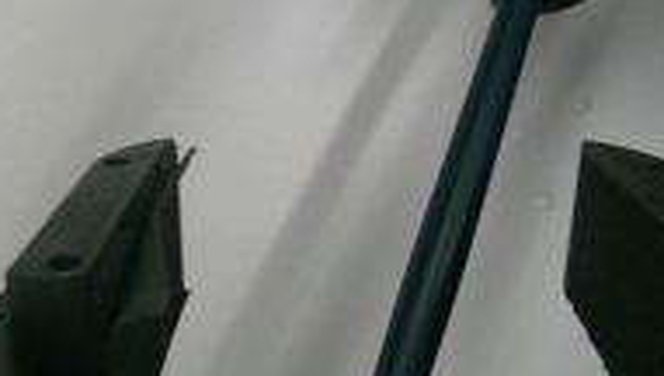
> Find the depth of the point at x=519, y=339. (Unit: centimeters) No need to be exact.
~17 cm
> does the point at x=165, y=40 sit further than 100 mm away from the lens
yes
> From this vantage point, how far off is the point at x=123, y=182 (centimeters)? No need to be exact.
~9 cm
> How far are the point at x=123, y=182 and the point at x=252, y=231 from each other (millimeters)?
~77 mm
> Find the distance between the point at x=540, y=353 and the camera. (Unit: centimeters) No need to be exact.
~17 cm
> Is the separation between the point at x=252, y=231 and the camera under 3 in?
no
